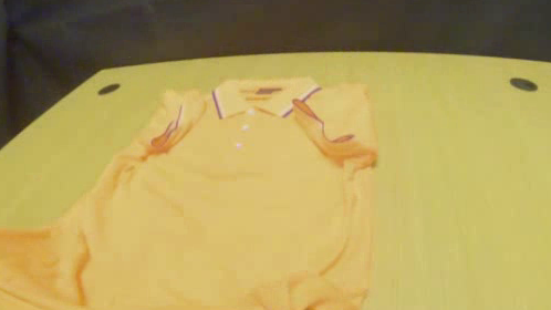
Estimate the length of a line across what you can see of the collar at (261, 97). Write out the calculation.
Real span ≈ 15.8 cm
Edges: (213, 99), (309, 96)
Span in pixels = √((309 - 213)² + (99 - 96)²) = 96 px
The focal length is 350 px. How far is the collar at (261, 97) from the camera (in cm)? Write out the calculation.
Depth = focal length · real span / span in pixels = 350 · 15.8 / 96 = 57.6 cm
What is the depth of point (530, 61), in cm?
62.2
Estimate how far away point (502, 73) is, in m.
0.57
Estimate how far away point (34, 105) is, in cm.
93.6
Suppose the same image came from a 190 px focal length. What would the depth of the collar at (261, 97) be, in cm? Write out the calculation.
Depth = focal length · real span / span in pixels = 190 · 15.8 / 96 = 31.3 cm
